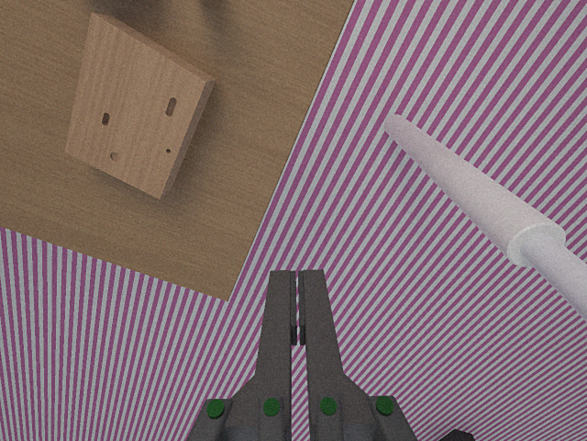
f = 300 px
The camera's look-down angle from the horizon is 60°.
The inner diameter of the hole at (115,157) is 15 millimetres.
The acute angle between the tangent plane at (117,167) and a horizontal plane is 0°.
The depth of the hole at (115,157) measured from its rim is 4 millimetres.
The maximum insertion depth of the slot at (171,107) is 7 millimetres.
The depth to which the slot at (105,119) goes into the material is 9 millimetres.
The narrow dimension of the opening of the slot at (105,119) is 8 millimetres.
